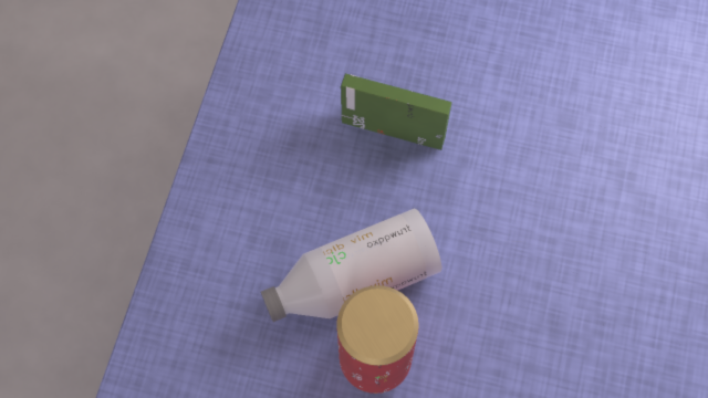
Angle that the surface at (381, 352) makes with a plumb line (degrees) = 90
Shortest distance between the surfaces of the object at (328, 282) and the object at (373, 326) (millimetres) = 10
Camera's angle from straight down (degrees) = 22
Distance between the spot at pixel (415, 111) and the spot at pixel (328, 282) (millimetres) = 183
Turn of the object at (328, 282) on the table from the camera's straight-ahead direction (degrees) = 67
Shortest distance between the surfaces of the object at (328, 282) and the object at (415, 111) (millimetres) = 82
